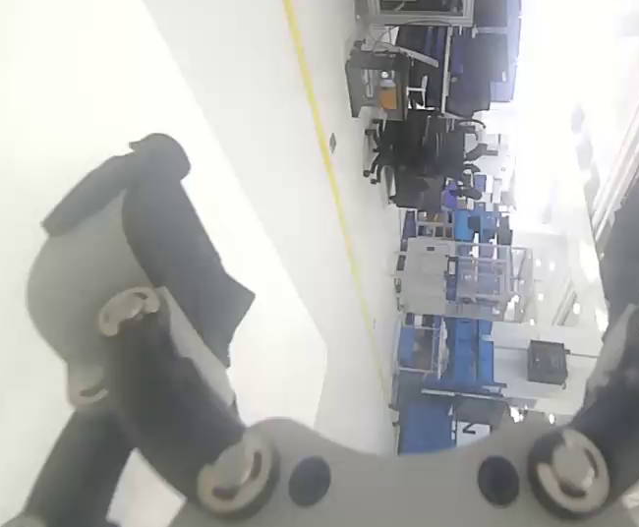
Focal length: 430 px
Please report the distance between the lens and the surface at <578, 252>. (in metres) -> 5.89 m
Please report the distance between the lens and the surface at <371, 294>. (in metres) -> 4.88 m
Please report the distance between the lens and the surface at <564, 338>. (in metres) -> 5.52 m
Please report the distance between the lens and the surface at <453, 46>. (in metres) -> 3.22 m
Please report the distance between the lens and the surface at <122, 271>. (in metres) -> 0.10 m
